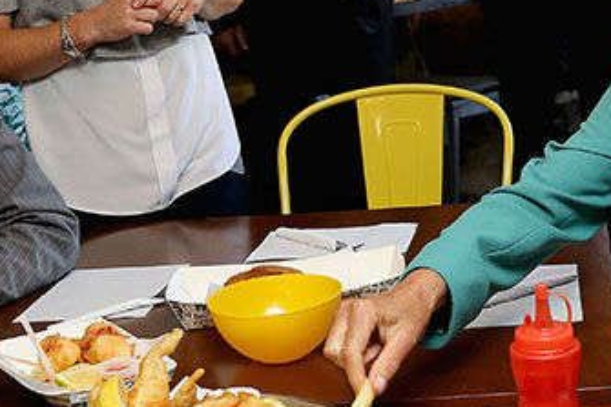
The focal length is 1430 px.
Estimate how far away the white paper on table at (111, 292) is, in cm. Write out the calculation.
Endpoints: (22, 313), (182, 266)
Physical span ≈ 24.4 cm
Span in pixels = √((182 - 22)² + (313 - 266)²) = 167 px
Distance from the camera = focal length · physical span / span in pixels = 1430 · 24.4 / 167 = 208.9 cm
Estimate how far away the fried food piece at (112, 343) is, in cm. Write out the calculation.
Endpoints: (78, 343), (136, 343)
Physical span ≈ 6.6 cm
Span in pixels = 136 - 78 = 58 px
Distance from the camera = focal length · physical span / span in pixels = 1430 · 6.6 / 58 = 162.7 cm
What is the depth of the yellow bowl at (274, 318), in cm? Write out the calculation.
Endpoints: (207, 305), (340, 305)
Physical span ≈ 16.4 cm
Span in pixels = 340 - 207 = 133 px
Distance from the camera = focal length · physical span / span in pixels = 1430 · 16.4 / 133 = 176.3 cm
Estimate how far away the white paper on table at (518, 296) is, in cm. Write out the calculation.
Endpoints: (467, 326), (583, 317)
Physical span ≈ 15.7 cm
Span in pixels = √((583 - 467)² + (326 - 317)²) = 116 px
Distance from the camera = focal length · physical span / span in pixels = 1430 · 15.7 / 116 = 193.5 cm
